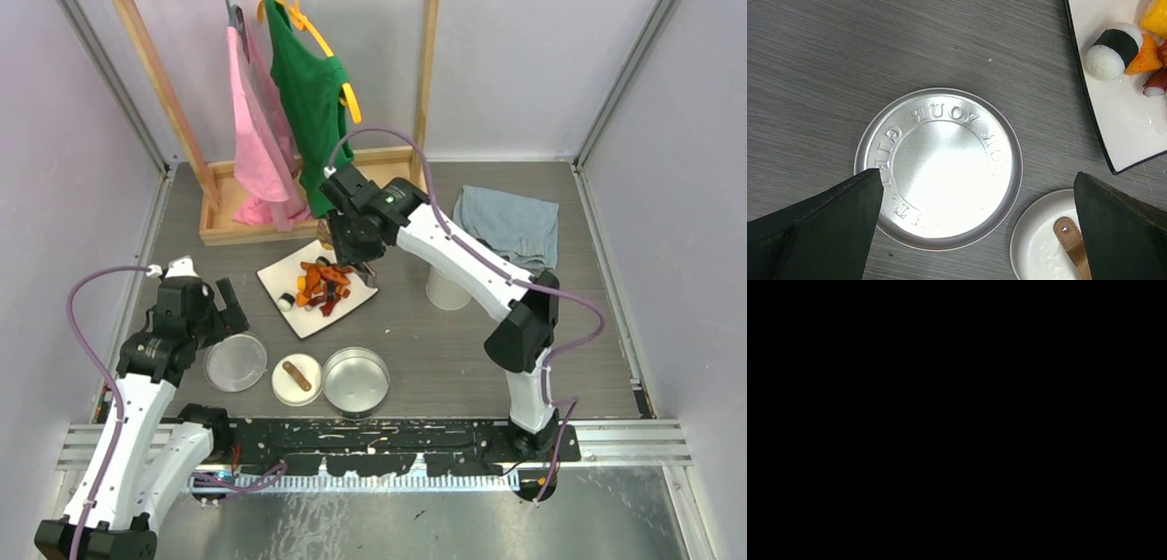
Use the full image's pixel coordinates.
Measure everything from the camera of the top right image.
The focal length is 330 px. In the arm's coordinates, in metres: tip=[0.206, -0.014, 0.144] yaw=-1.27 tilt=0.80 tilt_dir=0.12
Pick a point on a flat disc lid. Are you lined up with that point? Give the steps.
Flat disc lid: at (939, 168)
Going straight down, the gripper lands at: (949, 145)
Gap right in the picture ≈ -0.009 m
Gap up in the picture ≈ -0.020 m
Picture right, in the arm's axes = (cos(yaw), sin(yaw)) = (cos(-1.27), sin(-1.27)) = (0.296, -0.955)
Picture up, in the arm's axes = (-sin(yaw), cos(yaw)) = (0.955, 0.296)
Move = gap right × picture right + gap up × picture up = -0.009 × (0.296, -0.955) + (-0.020) × (0.955, 0.296) = (-0.022, 0.003) m
Target = tip + move = (0.206, -0.014) + (-0.022, 0.003) = (0.184, -0.011) m
Distance to move = √((-0.022)² + 0.003²) = 0.022 m
Lined up (within 0.02 m)? 0.022 ≥ 0.02, so no
